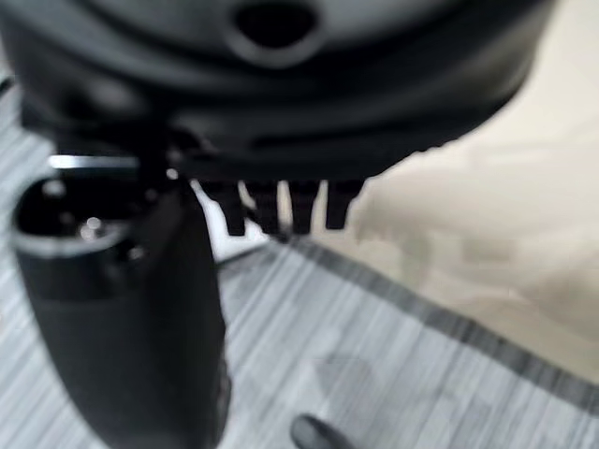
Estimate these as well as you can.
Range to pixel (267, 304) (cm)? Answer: 73.4
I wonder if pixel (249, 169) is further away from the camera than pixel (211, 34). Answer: Yes
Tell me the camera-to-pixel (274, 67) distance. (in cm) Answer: 4.6
